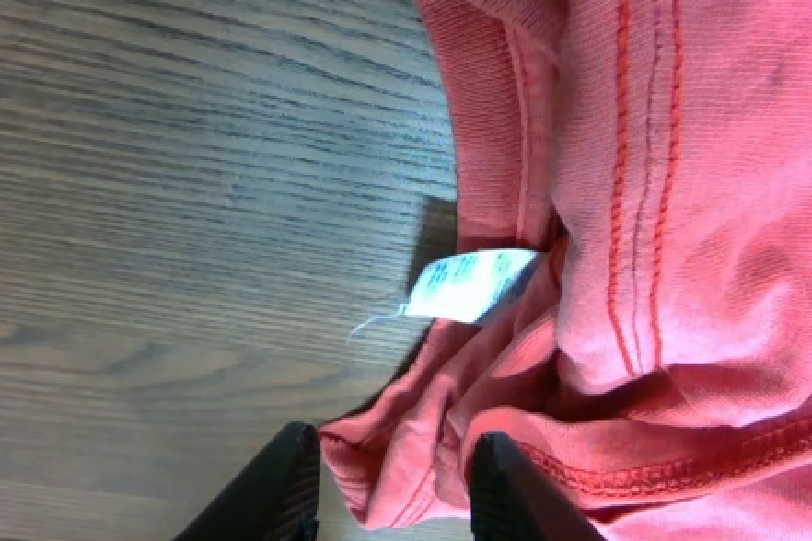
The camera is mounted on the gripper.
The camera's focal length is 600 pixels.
From the viewpoint of this photo, the fabric is 9.0 cm away.
The real width of the small white tag is roughly 3.0 cm.
The distance between the lens and the small white tag is 15.4 cm.
